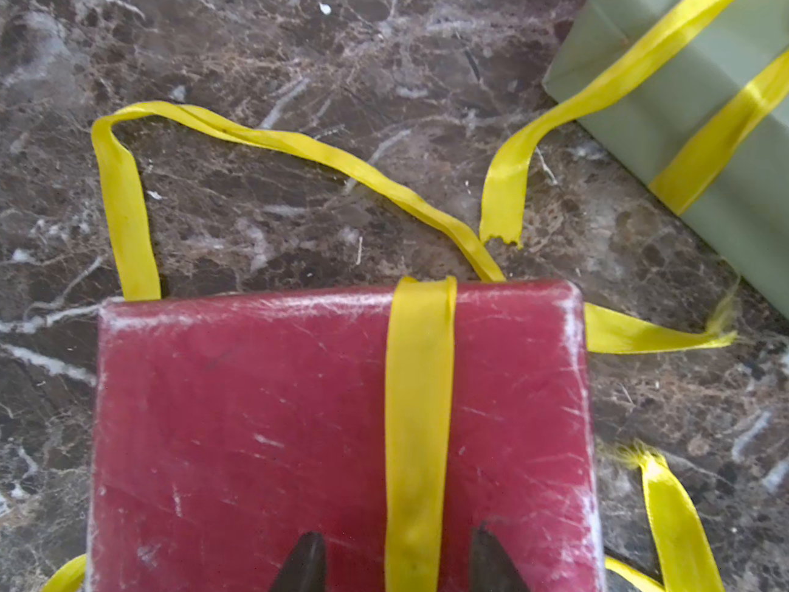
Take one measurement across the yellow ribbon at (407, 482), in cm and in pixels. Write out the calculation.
True size: about 1.4 cm
Edge pixels: (386, 482), (444, 484)
Size in the image = sqrt((444 - 386)^2 + (484 - 482)^2) = 58 px
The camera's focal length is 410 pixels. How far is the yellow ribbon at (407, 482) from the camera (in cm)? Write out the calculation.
Distance from the camera = focal length * true size / size in the image = 410 * 1.4 / 58 = 9.9 cm
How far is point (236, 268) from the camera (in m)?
0.190
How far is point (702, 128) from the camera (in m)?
0.138
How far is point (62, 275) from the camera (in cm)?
19.4
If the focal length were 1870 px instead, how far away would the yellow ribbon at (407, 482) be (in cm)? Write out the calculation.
Distance from the camera = focal length * true size / size in the image = 1870 * 1.4 / 58 = 45.1 cm
